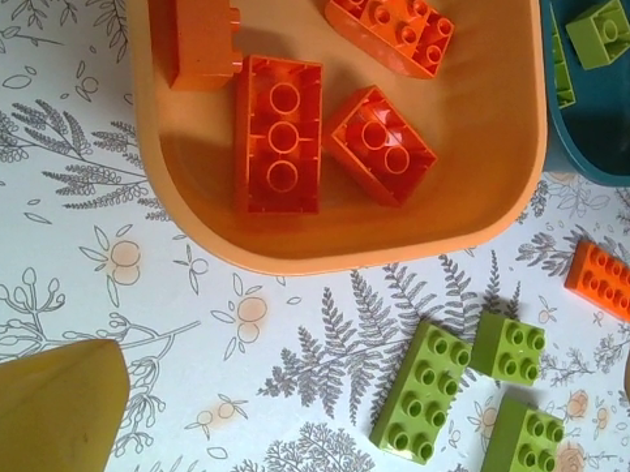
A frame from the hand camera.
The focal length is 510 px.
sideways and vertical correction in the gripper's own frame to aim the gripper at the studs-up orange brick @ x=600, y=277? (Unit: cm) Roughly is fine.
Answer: Right: 14 centimetres and down: 13 centimetres
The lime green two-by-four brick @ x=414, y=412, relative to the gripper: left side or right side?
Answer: Right
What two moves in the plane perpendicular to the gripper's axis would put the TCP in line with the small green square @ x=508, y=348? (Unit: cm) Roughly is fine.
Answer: Right: 7 centimetres and down: 13 centimetres
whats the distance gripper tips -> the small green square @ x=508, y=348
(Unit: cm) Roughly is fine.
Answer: About 20 centimetres
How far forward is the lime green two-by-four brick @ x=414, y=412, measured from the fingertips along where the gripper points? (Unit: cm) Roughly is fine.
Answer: About 10 centimetres
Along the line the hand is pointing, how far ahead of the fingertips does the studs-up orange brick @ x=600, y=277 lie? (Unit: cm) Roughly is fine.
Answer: About 19 centimetres
